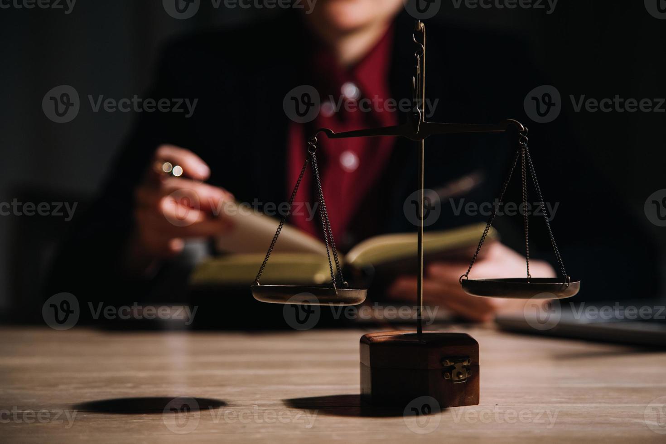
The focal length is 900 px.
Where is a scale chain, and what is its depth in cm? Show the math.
Pixel: (493, 215)
Endpoints: (460, 282), (519, 150)
Span in the image = √((519 - 460)² + (282 - 150)²) = 145 px
Actual span ≈ 9.5 cm
Depth = focal length × actual span / span in the image = 900 × 9.5 / 145 = 59.0 cm
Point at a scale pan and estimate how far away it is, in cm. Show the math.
Pixel: (307, 294)
Endpoints: (252, 291), (365, 297)
Span in the image = √((365 - 252)² + (297 - 291)²) = 113 px
Actual span ≈ 6.8 cm
Depth = focal length × actual span / span in the image = 900 × 6.8 / 113 = 54.2 cm
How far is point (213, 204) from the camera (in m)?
1.099
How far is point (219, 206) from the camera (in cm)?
109.1
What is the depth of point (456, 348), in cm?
54.9
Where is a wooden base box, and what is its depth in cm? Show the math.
Pixel: (419, 367)
Endpoints: (360, 366), (477, 370)
Span in the image = √((477 - 360)² + (370 - 366)²) = 117 px
Actual span ≈ 7.1 cm
Depth = focal length × actual span / span in the image = 900 × 7.1 / 117 = 54.6 cm
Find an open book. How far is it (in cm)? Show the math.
Pixel: (313, 257)
Endpoints: (195, 267), (497, 235)
Span in the image = √((497 - 195)² + (267 - 235)²) = 304 px
Actual span ≈ 32.1 cm
Depth = focal length × actual span / span in the image = 900 × 32.1 / 304 = 95.0 cm
